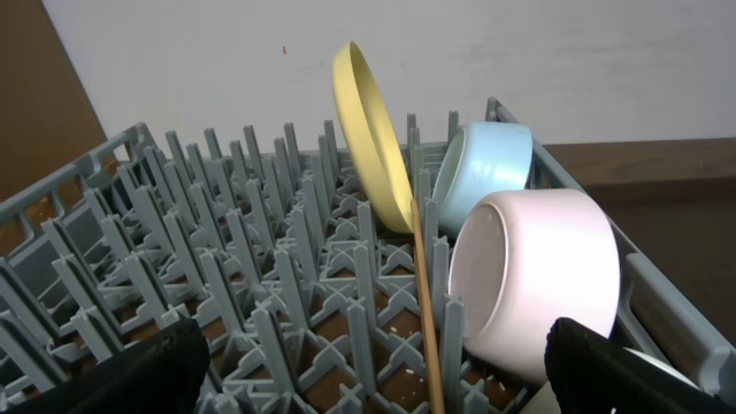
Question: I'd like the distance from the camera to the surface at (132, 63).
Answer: Estimated at 59.2cm.

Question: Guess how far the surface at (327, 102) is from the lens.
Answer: Roughly 59.4cm.

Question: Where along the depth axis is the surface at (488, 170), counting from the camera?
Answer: Somewhere near 28.4cm.

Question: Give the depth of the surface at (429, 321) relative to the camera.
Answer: That's 24.4cm.

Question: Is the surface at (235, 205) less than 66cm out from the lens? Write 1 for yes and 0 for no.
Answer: 1

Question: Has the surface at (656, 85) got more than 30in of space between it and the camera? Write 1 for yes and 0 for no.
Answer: 0

